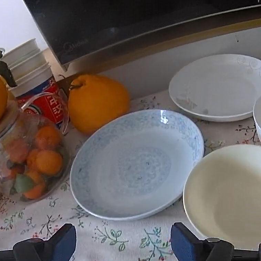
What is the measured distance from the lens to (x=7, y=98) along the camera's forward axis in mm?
322

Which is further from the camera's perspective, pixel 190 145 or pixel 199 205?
pixel 190 145

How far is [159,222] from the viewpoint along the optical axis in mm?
269

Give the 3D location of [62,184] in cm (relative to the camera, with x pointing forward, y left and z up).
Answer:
(36.6, 10.0, -7.9)

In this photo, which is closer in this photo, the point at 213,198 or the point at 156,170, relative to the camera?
the point at 213,198

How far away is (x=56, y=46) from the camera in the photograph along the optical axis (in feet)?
1.253

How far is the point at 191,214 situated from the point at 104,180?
153mm

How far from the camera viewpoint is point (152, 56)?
0.454 m

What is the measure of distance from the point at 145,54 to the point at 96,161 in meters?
0.215

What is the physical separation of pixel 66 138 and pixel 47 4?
9.21 inches

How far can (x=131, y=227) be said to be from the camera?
276 mm

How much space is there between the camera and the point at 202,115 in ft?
1.144

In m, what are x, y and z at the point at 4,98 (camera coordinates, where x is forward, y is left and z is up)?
(0.316, 0.167, 0.048)

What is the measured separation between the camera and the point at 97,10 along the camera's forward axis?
1.162 feet

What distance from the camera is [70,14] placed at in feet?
1.162

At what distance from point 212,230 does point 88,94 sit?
0.257 metres

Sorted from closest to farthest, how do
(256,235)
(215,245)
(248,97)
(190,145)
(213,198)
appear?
(215,245), (256,235), (213,198), (190,145), (248,97)
